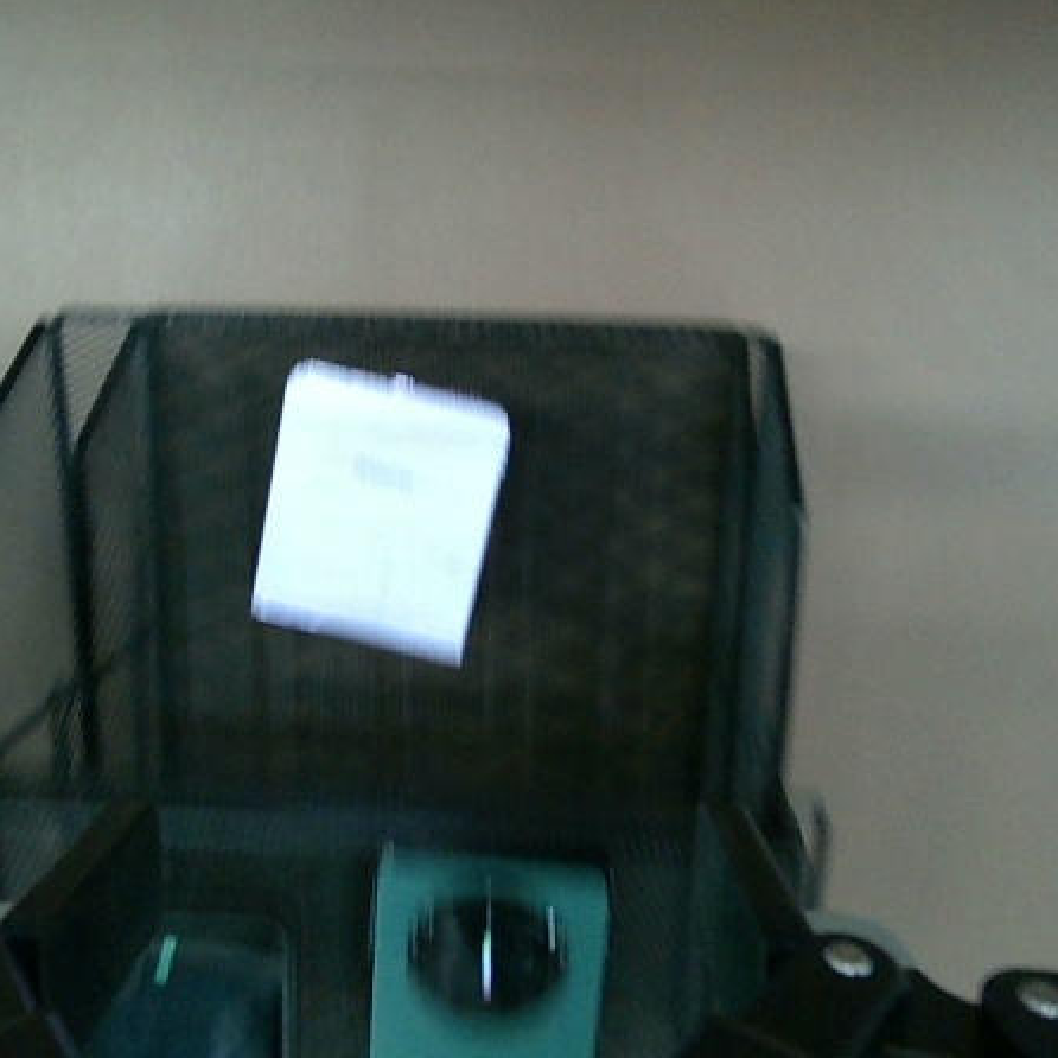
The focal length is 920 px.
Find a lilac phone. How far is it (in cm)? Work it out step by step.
Position in the image: (380, 511)
Opposite edges: (272, 485), (490, 535)
Apparent size = √((490 − 272)² + (535 − 485)²) = 224 px
Physical size ≈ 8.1 cm
Depth = focal length × physical size ÷ apparent size = 920 × 8.1 ÷ 224 = 33.3 cm
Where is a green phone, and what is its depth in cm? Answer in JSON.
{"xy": [485, 940], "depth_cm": 26.6}
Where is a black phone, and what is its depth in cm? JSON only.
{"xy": [207, 990], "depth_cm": 27.5}
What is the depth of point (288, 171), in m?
0.36
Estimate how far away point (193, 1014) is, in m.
0.28
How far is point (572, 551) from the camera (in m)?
0.38
